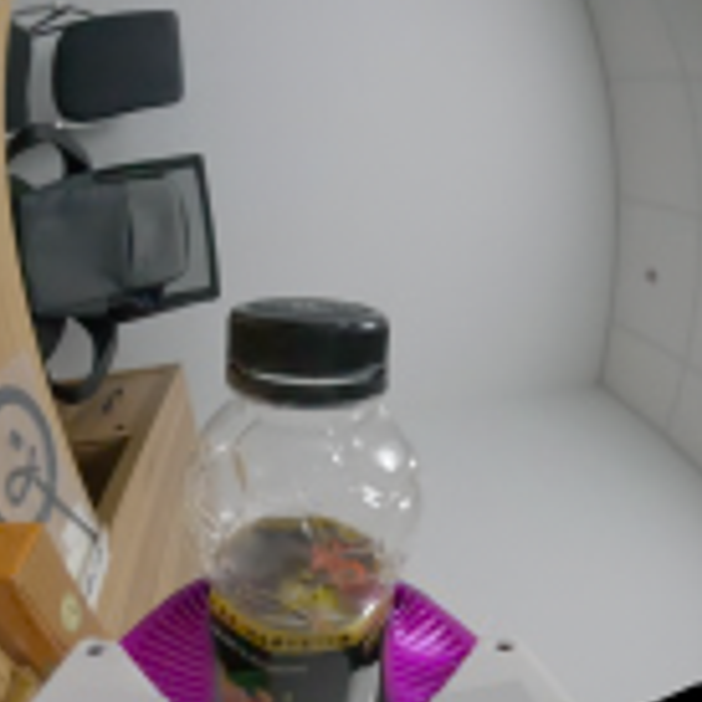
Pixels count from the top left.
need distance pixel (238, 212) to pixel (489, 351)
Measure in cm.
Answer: 115.8 centimetres.
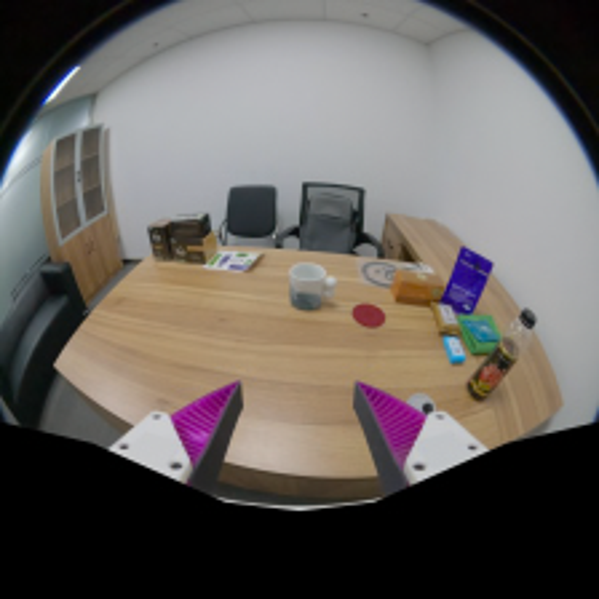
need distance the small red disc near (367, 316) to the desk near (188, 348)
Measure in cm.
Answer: 44.7 centimetres.
